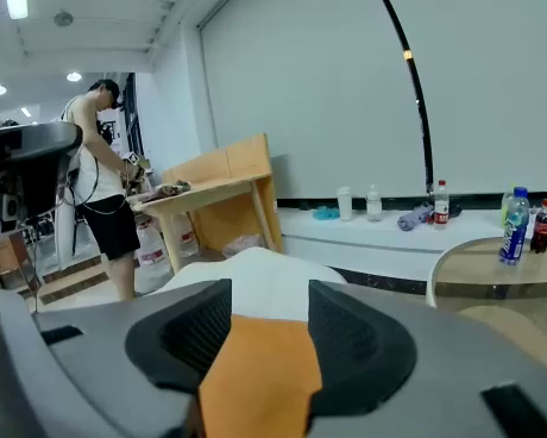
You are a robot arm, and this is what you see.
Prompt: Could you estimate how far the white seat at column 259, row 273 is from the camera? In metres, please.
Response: 0.572 m

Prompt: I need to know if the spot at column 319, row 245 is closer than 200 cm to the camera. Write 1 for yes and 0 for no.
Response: 1

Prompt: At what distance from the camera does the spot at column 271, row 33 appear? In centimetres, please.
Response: 90.2 cm

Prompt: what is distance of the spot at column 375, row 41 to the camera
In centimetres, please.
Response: 60.6 cm

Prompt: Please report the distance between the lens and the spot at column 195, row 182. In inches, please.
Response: 66.7 in

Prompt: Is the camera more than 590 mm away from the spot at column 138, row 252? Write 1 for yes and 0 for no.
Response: 1

